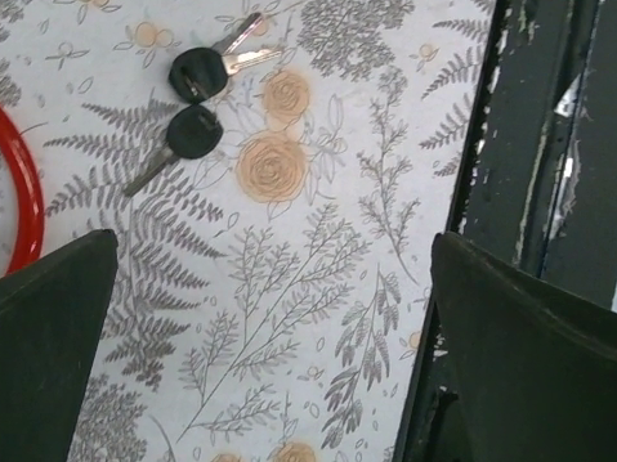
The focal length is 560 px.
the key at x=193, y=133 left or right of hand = left
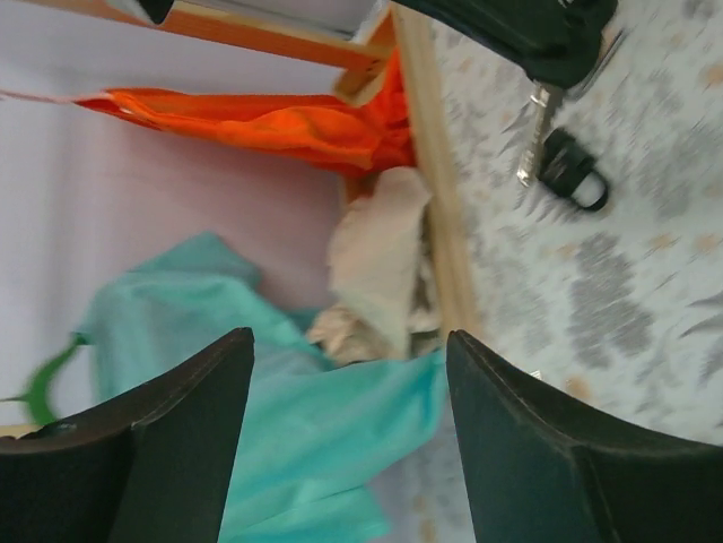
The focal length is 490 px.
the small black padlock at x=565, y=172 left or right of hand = right
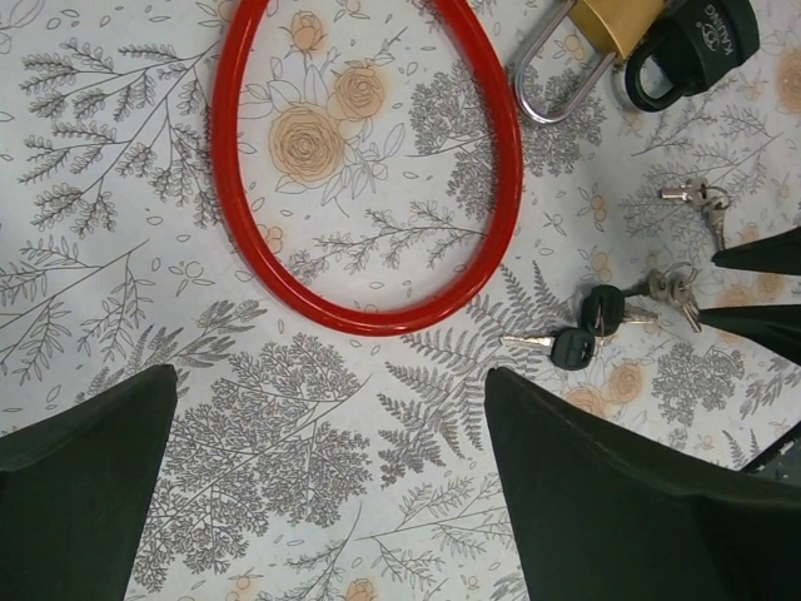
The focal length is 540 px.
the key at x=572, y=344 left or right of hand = right
